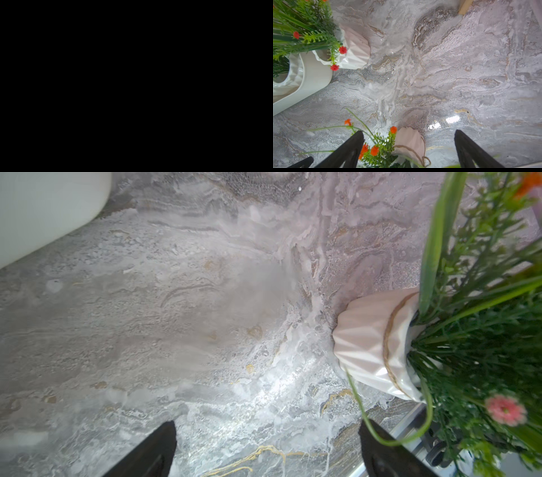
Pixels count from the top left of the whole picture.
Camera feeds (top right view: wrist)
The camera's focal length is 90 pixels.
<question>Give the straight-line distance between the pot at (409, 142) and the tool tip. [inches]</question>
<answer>Approximately 4.3 in</answer>
